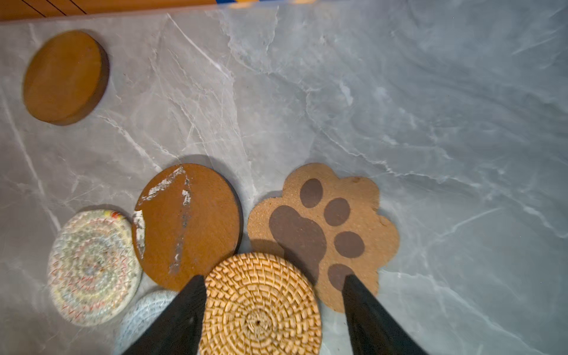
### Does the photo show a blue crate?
no

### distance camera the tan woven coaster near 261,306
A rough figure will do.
17 centimeters

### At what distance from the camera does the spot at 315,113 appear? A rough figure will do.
19 centimeters

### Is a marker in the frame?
no

